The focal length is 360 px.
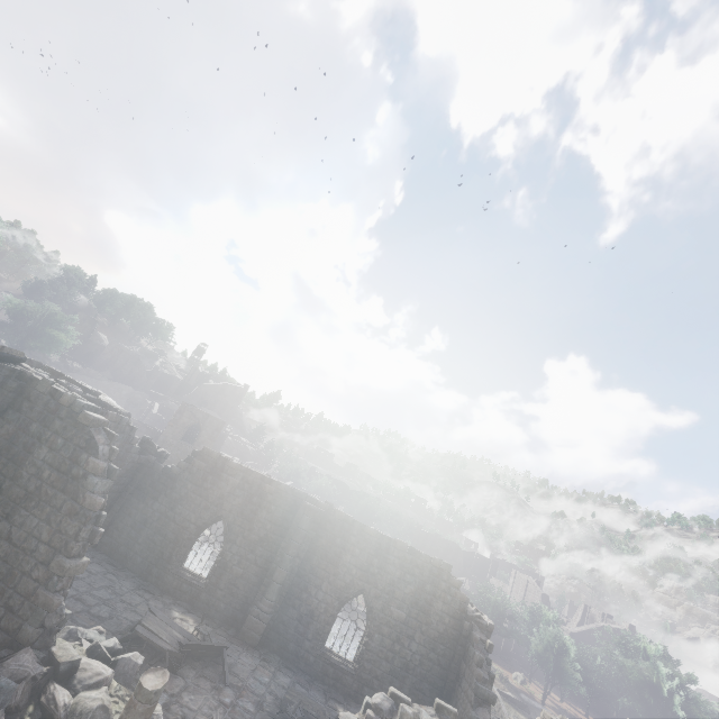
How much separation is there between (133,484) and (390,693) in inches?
664

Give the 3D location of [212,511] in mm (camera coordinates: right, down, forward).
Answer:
(-7895, 8197, 19359)

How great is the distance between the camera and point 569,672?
41.9m

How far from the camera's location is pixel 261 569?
18422 millimetres

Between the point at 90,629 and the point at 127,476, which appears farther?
the point at 127,476

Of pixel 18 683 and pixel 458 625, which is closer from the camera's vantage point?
pixel 18 683

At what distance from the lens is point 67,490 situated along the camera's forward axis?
10734 millimetres

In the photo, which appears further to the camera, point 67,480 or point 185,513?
point 185,513

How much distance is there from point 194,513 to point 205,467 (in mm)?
2386

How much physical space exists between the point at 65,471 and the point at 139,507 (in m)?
10.2

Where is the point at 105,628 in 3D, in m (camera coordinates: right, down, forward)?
(-9.44, 9.98, 13.34)

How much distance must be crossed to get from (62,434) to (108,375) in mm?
73490

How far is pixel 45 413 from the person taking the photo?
1166cm

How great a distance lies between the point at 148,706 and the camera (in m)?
6.73

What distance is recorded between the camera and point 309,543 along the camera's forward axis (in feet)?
60.6

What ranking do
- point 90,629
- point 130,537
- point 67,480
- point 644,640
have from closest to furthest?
point 67,480 < point 90,629 < point 130,537 < point 644,640

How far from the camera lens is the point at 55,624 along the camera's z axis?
9.70m

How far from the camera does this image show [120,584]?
16.7 metres

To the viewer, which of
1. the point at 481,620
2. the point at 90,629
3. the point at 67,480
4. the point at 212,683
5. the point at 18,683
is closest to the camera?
the point at 18,683

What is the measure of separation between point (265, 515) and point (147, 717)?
1273 centimetres

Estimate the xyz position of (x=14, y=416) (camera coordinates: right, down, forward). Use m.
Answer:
(-11.21, 1.84, 11.66)

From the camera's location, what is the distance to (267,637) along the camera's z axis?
17375 millimetres

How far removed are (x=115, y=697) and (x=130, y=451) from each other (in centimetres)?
1124
